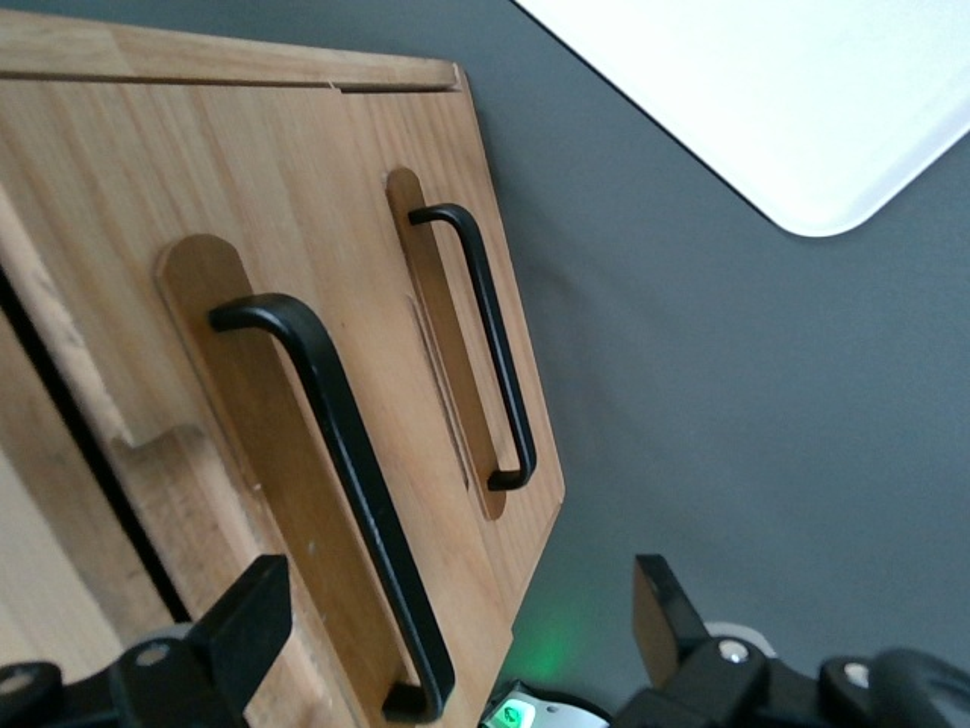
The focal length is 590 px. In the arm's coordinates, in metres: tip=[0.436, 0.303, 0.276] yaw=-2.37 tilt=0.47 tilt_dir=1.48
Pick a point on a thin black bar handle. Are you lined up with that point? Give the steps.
Thin black bar handle: at (278, 314)
Going straight down, the gripper lands at: (632, 273)
Error right in the picture ≈ -0.059 m
Error up in the picture ≈ 0.059 m (measured parallel to the ground, though from here the point appears below the landing spot)
Picture right, in the arm's axes = (cos(yaw), sin(yaw)) = (cos(-2.37), sin(-2.37)) = (-0.717, -0.697)
Picture up, in the arm's axes = (-sin(yaw), cos(yaw)) = (0.697, -0.717)
Move = error right · picture right + error up · picture up = -0.059 · (-0.717, -0.697) + 0.059 · (0.697, -0.717) = (0.083, -0.001) m
Target = tip + move = (0.436, 0.303) + (0.083, -0.001) = (0.519, 0.302) m
Distance to move = √(0.083² + (-0.001)²) = 0.083 m
Lined up (within 0.02 m)? 0.083 ≥ 0.02, so no
